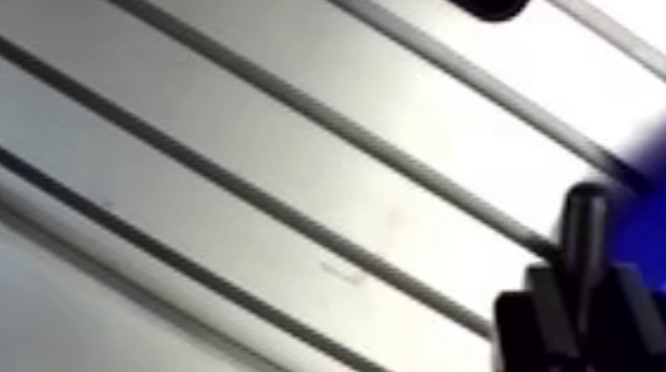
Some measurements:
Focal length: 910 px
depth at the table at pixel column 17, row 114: 0.41 m
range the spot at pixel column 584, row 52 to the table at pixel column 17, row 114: 0.26 m
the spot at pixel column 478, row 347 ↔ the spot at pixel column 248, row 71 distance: 0.17 m
